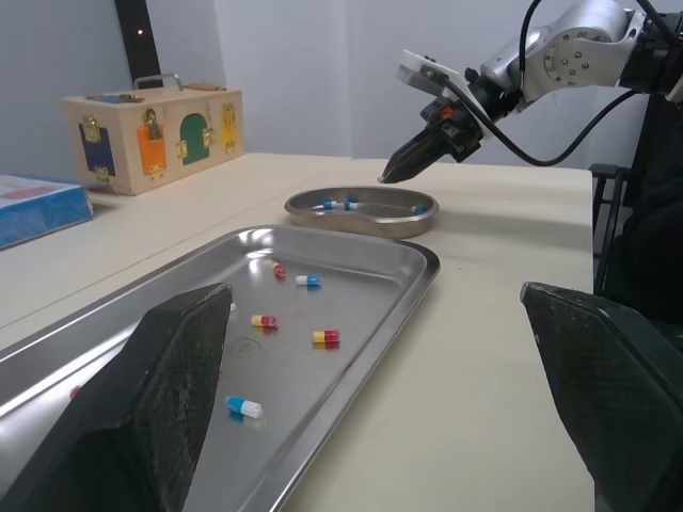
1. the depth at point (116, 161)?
0.626 meters.
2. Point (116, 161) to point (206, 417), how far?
0.651 meters.
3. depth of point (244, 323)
0.304 meters.
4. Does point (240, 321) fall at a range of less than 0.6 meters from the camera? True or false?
True.
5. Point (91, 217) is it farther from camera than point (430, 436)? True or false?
True.
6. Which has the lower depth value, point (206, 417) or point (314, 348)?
Point (206, 417).
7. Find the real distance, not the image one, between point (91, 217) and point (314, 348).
0.433 meters.
